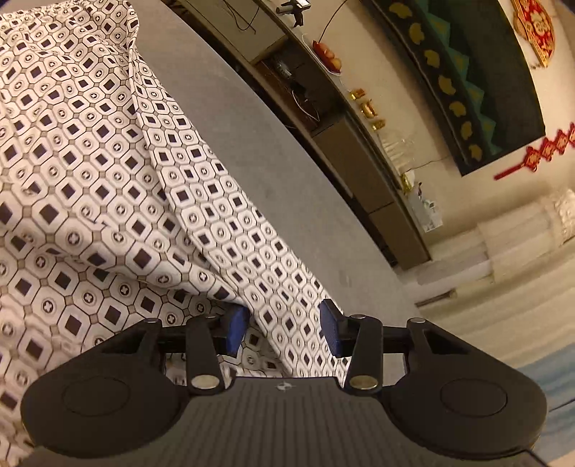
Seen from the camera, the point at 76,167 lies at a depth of 9 centimeters.
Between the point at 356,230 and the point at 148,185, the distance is 29 centimeters.
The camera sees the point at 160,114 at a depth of 15 centimeters.
